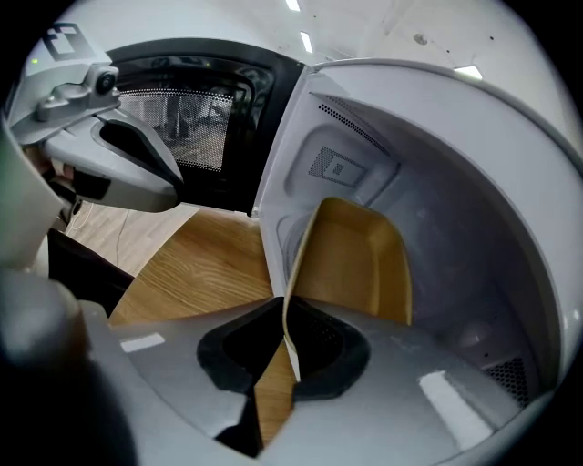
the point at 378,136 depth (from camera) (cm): 16.2
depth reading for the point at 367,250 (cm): 16.6
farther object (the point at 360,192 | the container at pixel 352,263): point at 360,192
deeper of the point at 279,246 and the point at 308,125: point at 279,246
